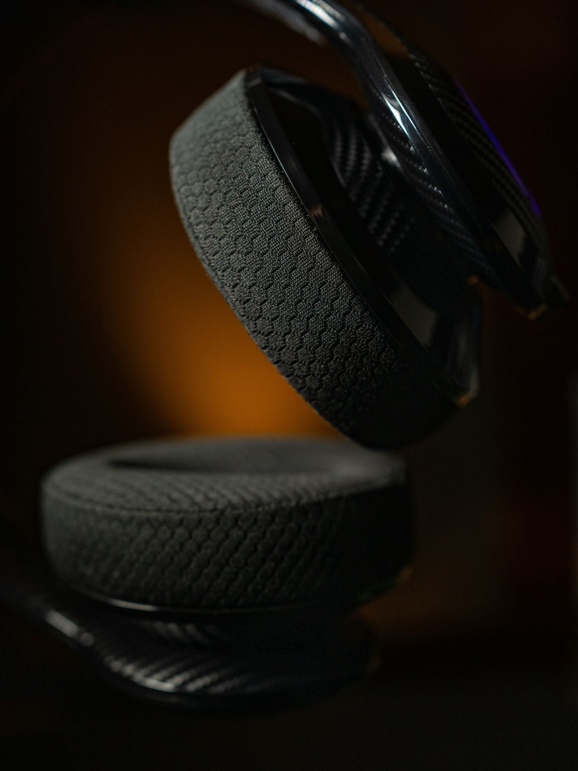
What is the distance between the camera and the ear cushion @ <290, 279> in centimeters? Approximately 19.2 cm.
What is the direct line distance between the point at <1, 69> and the ear cushion @ <290, 279> in centimeters? Looks like 15.1 cm.
What's the depth to the glossy black plastic housing @ <357, 244> in centimeters? Looks like 19.4 cm.
Estimate the real-world distance between the point at <365, 652> and the glossy black plastic housing @ <357, 244>. In centimeters, please. Estimated: 12.4 cm.
i need the depth for the point at <1, 69>
In centimeters, please. 27.5 cm or so.
Compute the depth of the point at <365, 652> in camera coordinates. In centimeters, please. Depth: 24.5 cm.
If I'm looking through this camera, how far away is the point at <255, 113> in centimeters? Its depth is about 20.0 cm.
